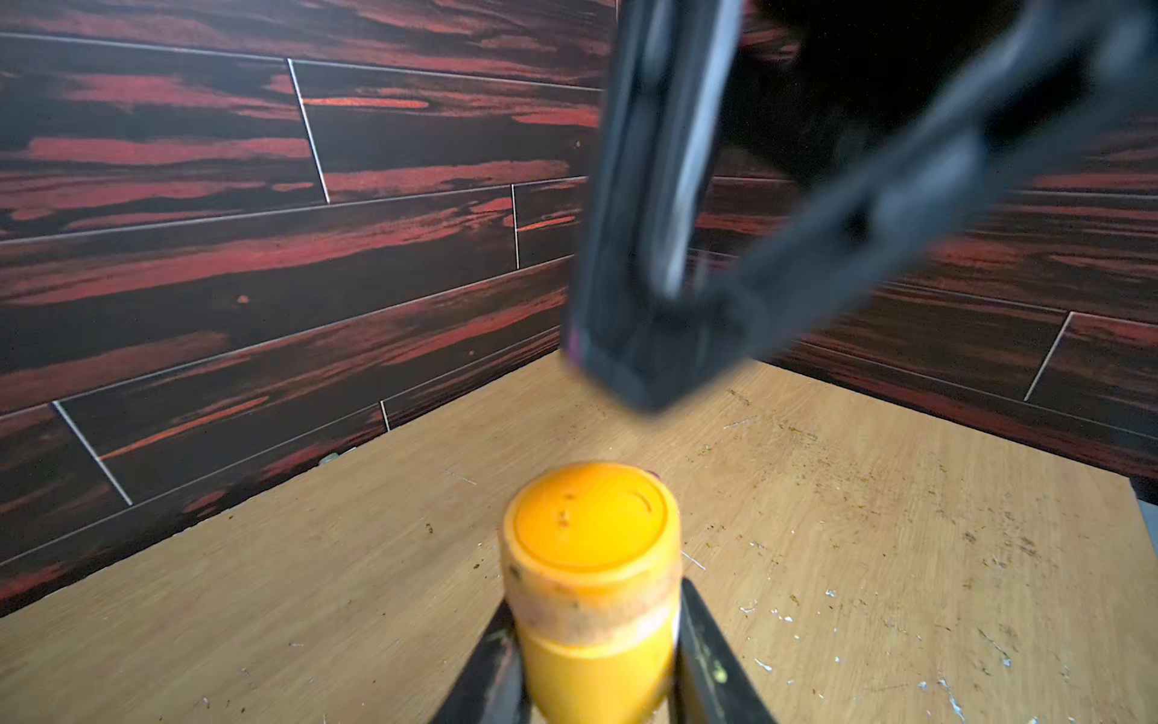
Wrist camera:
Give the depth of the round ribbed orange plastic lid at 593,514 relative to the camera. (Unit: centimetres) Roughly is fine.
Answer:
7 centimetres
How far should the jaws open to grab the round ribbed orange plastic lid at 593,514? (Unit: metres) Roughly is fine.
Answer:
0.03 metres
